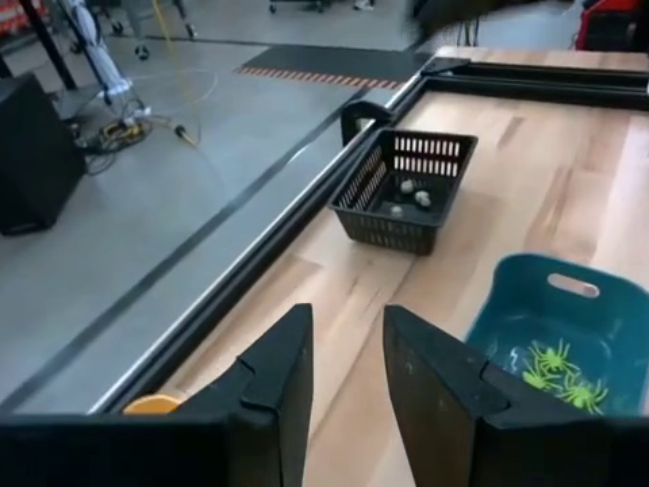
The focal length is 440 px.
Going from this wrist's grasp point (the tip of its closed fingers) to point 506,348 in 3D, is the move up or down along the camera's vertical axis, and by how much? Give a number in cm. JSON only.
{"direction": "down", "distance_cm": 5.9}

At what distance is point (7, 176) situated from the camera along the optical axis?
1.835 m

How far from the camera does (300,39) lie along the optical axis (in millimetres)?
3499

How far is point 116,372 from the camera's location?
1395mm

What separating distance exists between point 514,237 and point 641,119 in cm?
27.2

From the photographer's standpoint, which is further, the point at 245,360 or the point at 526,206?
the point at 526,206

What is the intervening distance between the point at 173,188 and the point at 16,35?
3135 mm

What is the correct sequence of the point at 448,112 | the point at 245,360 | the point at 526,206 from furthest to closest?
the point at 448,112 → the point at 526,206 → the point at 245,360

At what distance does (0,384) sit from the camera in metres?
1.426

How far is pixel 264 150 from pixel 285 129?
0.230 m

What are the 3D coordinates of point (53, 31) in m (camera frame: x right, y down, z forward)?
(-2.197, -1.714, 3.451)

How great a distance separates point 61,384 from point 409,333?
163.1 centimetres

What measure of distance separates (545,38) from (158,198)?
2.444 metres

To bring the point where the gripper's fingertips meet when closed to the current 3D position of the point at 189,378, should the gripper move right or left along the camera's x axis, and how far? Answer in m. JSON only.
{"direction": "left", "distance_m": 0.120}

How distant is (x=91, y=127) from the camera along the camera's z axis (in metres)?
2.818

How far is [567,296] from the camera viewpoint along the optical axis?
1.082 feet

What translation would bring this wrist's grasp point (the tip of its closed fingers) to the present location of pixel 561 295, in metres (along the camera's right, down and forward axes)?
(0.171, 0.019, 0.222)

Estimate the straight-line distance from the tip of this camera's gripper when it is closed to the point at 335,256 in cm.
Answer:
33.7

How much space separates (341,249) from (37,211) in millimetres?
2054

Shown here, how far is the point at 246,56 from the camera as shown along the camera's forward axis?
11.311 ft

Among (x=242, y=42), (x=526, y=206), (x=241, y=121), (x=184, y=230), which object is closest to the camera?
(x=526, y=206)

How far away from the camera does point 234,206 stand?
6.507 ft

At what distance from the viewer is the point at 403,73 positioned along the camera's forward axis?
8.948 ft

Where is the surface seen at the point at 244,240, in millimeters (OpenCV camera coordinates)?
(-331, -14, 1790)

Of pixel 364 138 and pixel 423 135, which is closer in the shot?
pixel 423 135

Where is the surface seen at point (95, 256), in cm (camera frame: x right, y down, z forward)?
(-99.8, 5.6, 186.4)
